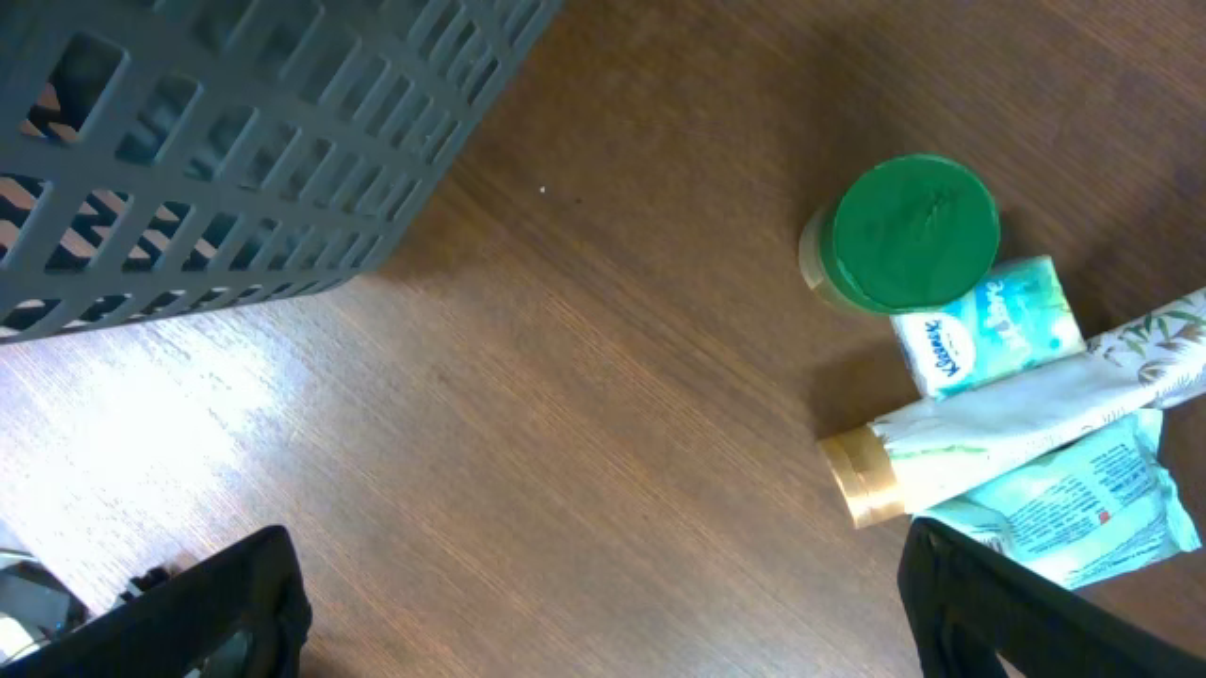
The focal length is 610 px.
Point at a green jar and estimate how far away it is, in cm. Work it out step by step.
Location: (897, 245)
Edges: (853, 185), (953, 300)
Apparent size = sqrt((953 - 853)^2 + (300 - 185)^2) = 152 px
Actual size: about 6.3 cm
Distance = focal length * actual size / apparent size = 610 * 6.3 / 152 = 25.3 cm
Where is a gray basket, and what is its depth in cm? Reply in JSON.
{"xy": [236, 130], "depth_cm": 18.5}
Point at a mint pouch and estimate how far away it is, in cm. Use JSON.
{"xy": [1003, 330], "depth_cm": 29.7}
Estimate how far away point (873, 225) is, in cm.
25.3
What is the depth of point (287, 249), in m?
0.25
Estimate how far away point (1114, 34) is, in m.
0.31
